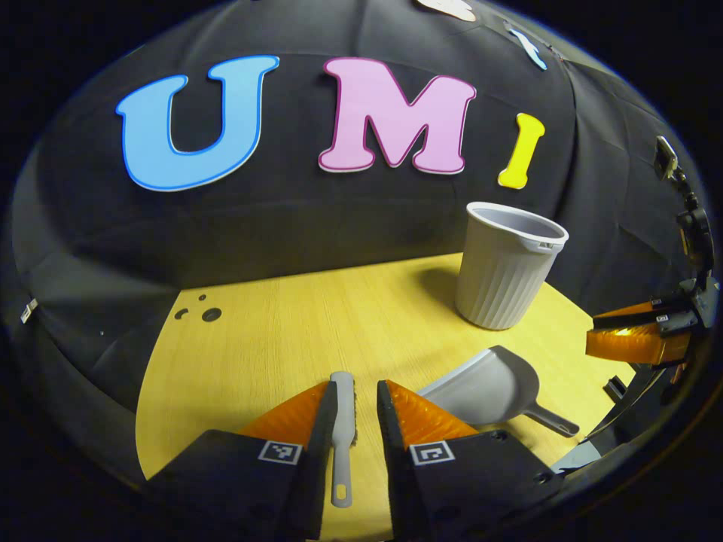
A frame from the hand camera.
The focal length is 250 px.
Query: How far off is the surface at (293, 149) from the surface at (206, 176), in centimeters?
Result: 14.5 cm
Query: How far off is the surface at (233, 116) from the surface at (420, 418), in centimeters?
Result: 42.2 cm
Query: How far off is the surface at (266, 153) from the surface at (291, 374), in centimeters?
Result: 41.0 cm
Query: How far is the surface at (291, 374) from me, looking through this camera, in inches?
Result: 14.2 in
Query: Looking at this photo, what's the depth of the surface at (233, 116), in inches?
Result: 9.5 in
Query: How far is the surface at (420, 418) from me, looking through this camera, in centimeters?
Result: 9.1 cm
